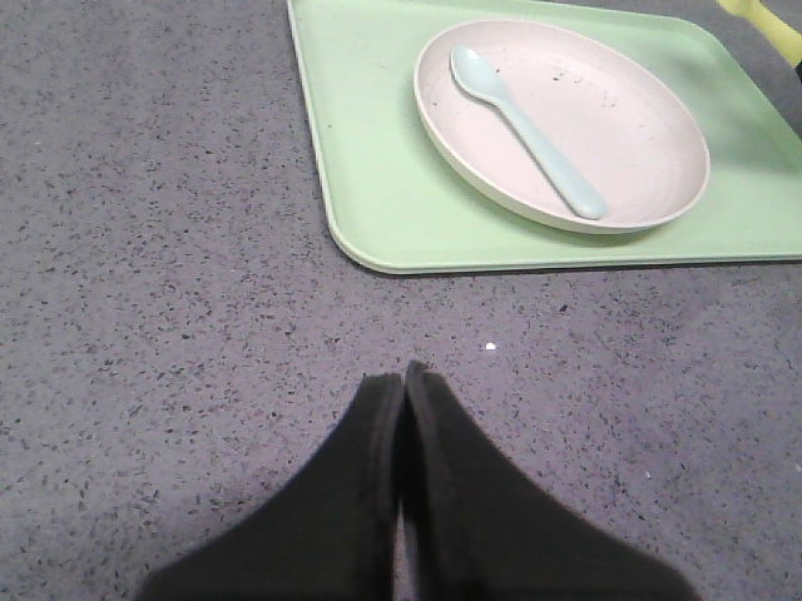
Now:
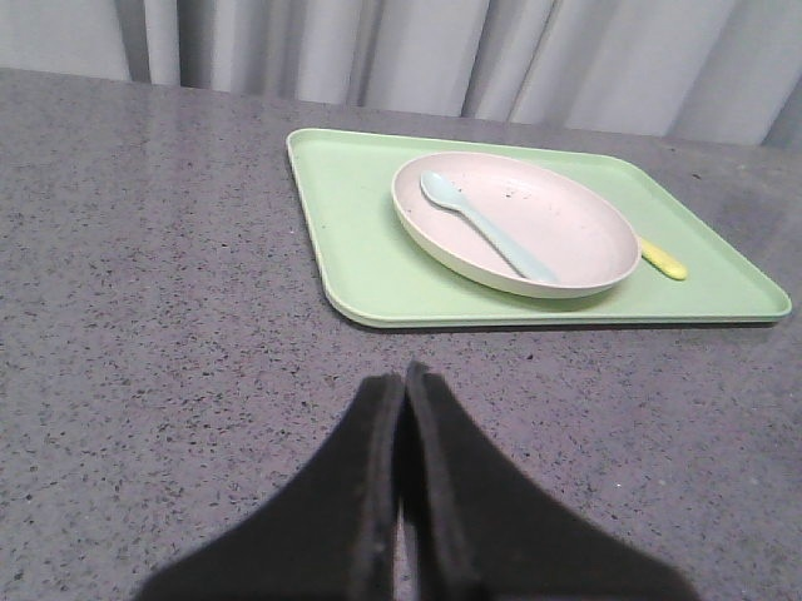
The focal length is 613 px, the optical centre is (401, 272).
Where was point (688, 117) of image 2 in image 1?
out of view
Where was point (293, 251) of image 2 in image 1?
[292, 160]
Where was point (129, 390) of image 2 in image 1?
[95, 360]
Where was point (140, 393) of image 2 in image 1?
[108, 365]
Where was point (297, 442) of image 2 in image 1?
[290, 428]
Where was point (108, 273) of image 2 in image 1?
[68, 194]
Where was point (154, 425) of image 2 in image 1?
[125, 407]
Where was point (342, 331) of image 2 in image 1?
[347, 275]
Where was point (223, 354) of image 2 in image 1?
[206, 310]
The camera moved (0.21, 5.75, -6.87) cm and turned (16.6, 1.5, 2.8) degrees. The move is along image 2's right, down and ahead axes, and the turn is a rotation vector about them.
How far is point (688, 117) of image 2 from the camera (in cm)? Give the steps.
In image 1: out of view, so can't triangulate
Depth ≈ 81.3 cm
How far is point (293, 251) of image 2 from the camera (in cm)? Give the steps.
In image 1: (292, 160)
Lens distortion: small
With the camera's turn undone = (292, 160) rotated by (-16.6, -1.5, -2.8) degrees = (275, 345)
Parallax in y = 345 − 251 = 94 px
Pixels from centre = 345 − 272 = 73 px
Depth = (focal length × move down − pixels from centre × move ahead) / parallax = (613 × 5.75 − 73 × (-6.87)) / 94 = (3524.75 − (-501.51)) / 94 = 4026.26 / 94 = 42.8 cm
